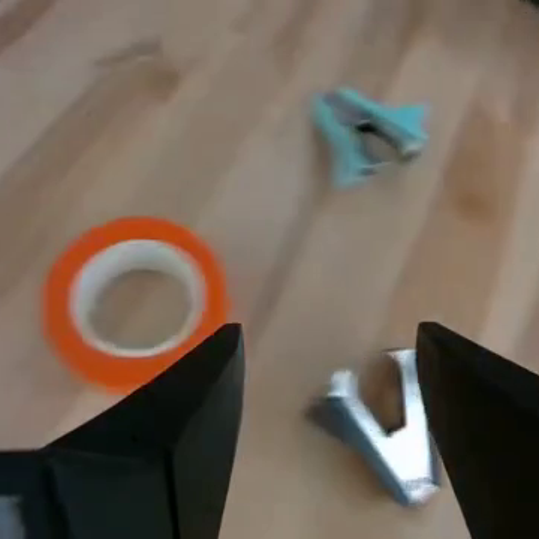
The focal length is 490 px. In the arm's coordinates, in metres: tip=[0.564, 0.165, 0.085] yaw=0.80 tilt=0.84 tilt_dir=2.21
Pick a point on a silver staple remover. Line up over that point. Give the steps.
Silver staple remover: pixel (376, 431)
Going straight down, the gripper lands at: (286, 418)
Error right in the picture ≈ 0.032 m
Error up in the picture ≈ -0.005 m
Picture right, in the arm's axes = (cos(yaw), sin(yaw)) = (cos(0.80), sin(0.80)) = (0.697, 0.717)
Picture up, in the arm's axes = (-sin(yaw), cos(yaw)) = (-0.717, 0.697)
Move = error right × picture right + error up × picture up = 0.032 × (0.697, 0.717) + (-0.005) × (-0.717, 0.697) = (0.026, 0.019) m
Goal = tip + move = (0.564, 0.165) + (0.026, 0.019) = (0.590, 0.184) m
Length of the move = √(0.026² + 0.019²) = 0.032 m
Already lined up (within 0.02 m)? 0.032 ≥ 0.02, so no
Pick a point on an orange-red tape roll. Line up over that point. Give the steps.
Orange-red tape roll: pixel (134, 300)
Going straight down, the gripper lands at: (286, 418)
Error right in the picture ≈ -0.062 m
Error up in the picture ≈ 0.042 m
Picture right, in the arm's axes = (cos(yaw), sin(yaw)) = (cos(0.80), sin(0.80)) = (0.697, 0.717)
Picture up, in the arm's axes = (-sin(yaw), cos(yaw)) = (-0.717, 0.697)
Move = error right × picture right + error up × picture up = -0.062 × (0.697, 0.717) + 0.042 × (-0.717, 0.697) = (-0.073, -0.015) m
Goal = tip + move = (0.564, 0.165) + (-0.073, -0.015) = (0.491, 0.150) m
Length of the move = √((-0.073)² + (-0.015)²) = 0.075 m
Already lined up (within 0.02 m)? 0.075 ≥ 0.02, so no
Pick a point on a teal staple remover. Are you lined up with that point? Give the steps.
Teal staple remover: pixel (366, 126)
Going straight down, the gripper lands at: (286, 418)
Error right in the picture ≈ 0.034 m
Error up in the picture ≈ 0.133 m
Picture right, in the arm's axes = (cos(yaw), sin(yaw)) = (cos(0.80), sin(0.80)) = (0.697, 0.717)
Picture up, in the arm's axes = (-sin(yaw), cos(yaw)) = (-0.717, 0.697)
Move = error right × picture right + error up × picture up = 0.034 × (0.697, 0.717) + 0.133 × (-0.717, 0.697) = (-0.072, 0.117) m
Goal = tip + move = (0.564, 0.165) + (-0.072, 0.117) = (0.492, 0.282) m
Length of the move = √((-0.072)² + 0.117²) = 0.137 m
Lined up (within 0.02 m)? 0.137 ≥ 0.02, so no
